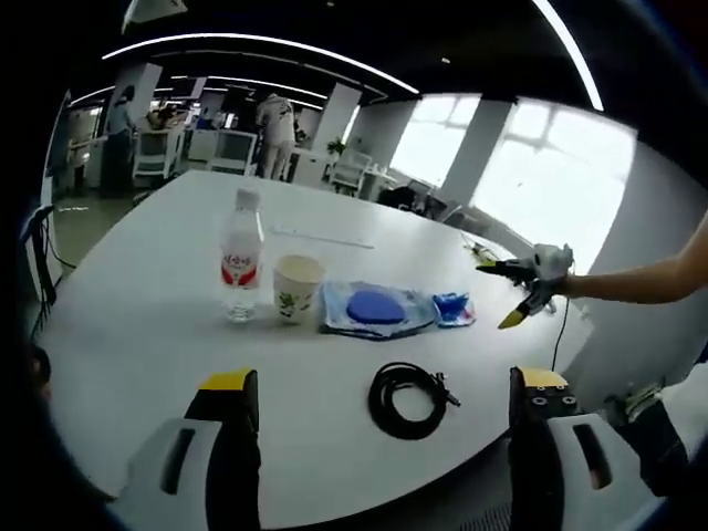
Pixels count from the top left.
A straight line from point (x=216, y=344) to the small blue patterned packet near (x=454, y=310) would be 0.457 meters long.
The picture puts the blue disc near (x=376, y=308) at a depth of 0.406 meters.
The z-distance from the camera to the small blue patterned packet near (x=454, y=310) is 0.498 meters.
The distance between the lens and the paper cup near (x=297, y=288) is 0.283 meters.
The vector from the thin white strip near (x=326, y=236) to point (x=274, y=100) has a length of 2.373 meters.
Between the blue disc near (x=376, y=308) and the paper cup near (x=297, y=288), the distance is 0.164 meters.
